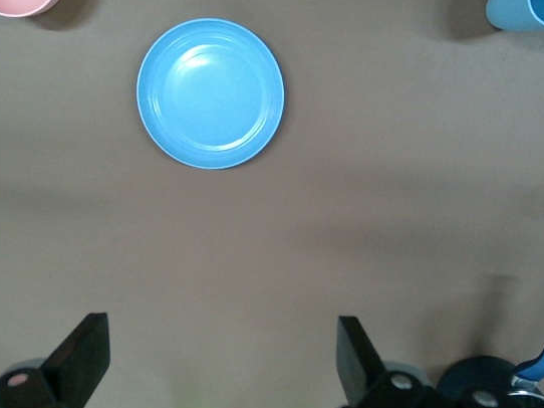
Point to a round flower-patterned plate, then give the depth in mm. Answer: This photo doesn't show any round flower-patterned plate.
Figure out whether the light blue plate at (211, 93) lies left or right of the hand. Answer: left
